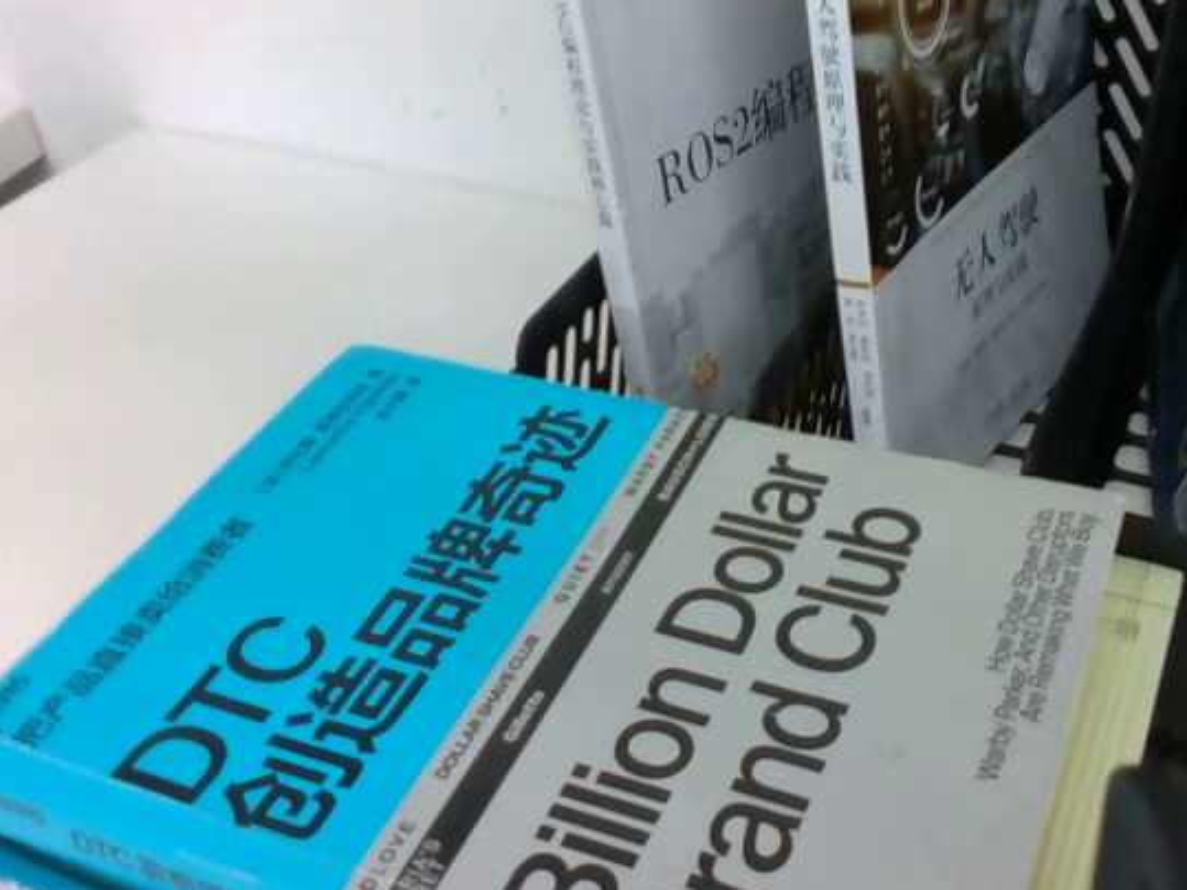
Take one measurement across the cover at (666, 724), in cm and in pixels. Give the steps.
Physical span ≈ 22.7 cm
Endpoints: (80, 607), (1049, 801)
Apparent span = √((1049 - 80)² + (801 - 607)²) = 988 px
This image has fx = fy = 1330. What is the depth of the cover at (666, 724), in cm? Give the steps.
Distance from the camera = focal length · physical span / apparent span = 1330 · 22.7 / 988 = 30.6 cm
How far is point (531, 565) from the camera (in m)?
0.329
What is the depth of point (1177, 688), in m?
0.381
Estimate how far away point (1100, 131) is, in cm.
55.1
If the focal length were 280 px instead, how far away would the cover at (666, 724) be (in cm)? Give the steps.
Distance from the camera = focal length · physical span / apparent span = 280 · 22.7 / 988 = 6.4 cm
